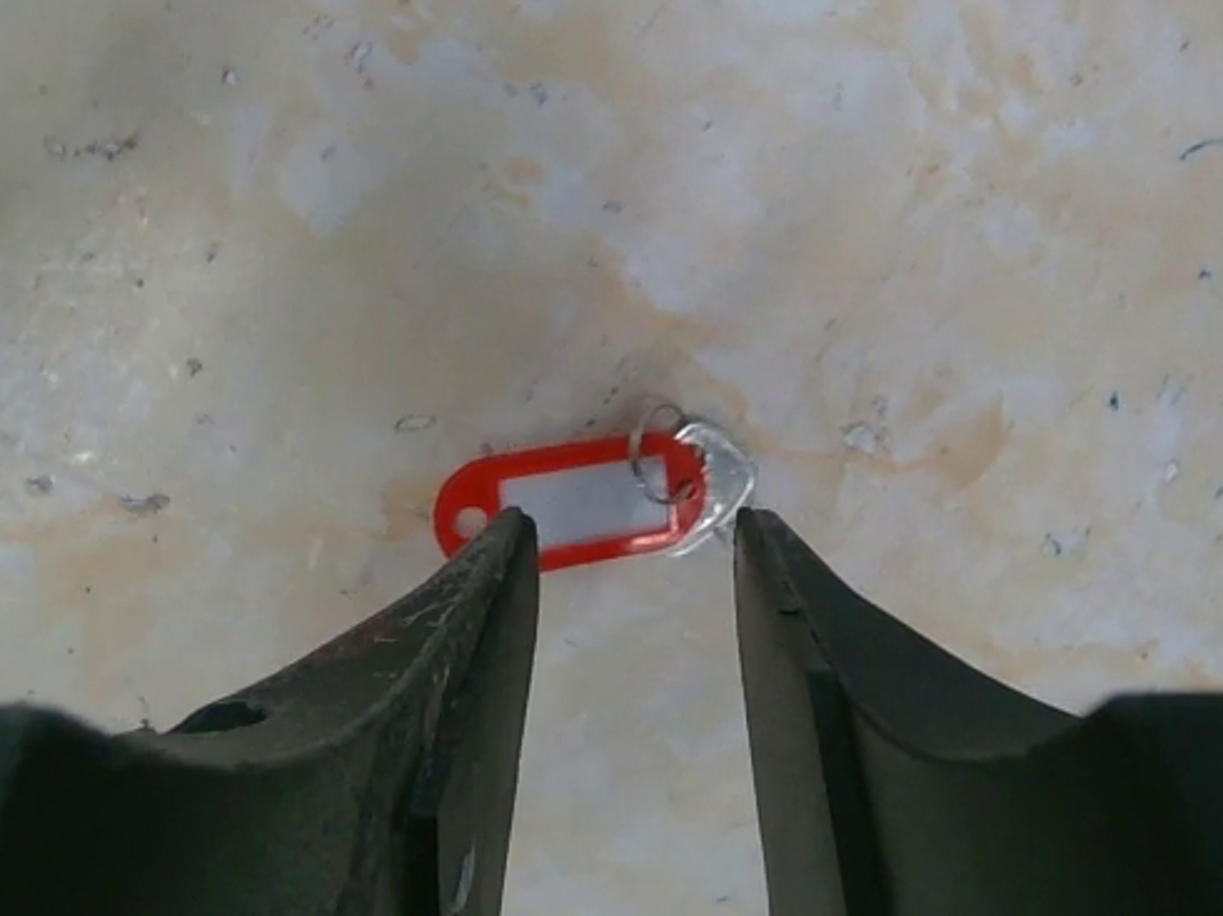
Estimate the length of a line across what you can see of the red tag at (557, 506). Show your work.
Physical size: about 5.0 cm
Edge pixels: (434, 526), (705, 484)
Apparent size = sqrt((705 - 434)^2 + (526 - 484)^2) = 274 px
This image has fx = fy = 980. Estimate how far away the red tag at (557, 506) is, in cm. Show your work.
Distance from the camera = focal length * physical size / apparent size = 980 * 5.0 / 274 = 17.9 cm
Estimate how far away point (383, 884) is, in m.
0.062
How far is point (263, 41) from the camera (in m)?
0.145
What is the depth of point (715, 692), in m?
0.194
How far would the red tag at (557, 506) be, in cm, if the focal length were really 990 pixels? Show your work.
Distance from the camera = focal length * physical size / apparent size = 990 * 5.0 / 274 = 18.1 cm
